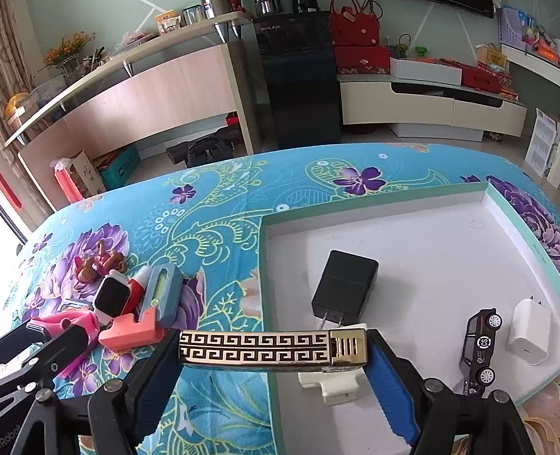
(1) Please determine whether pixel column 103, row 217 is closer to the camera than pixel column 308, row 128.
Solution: yes
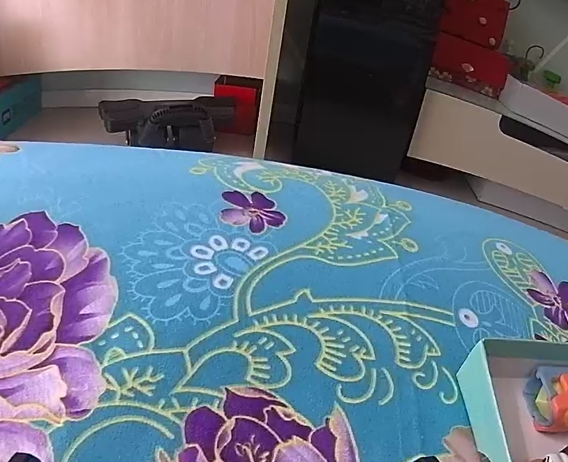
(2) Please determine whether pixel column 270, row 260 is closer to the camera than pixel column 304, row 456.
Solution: no
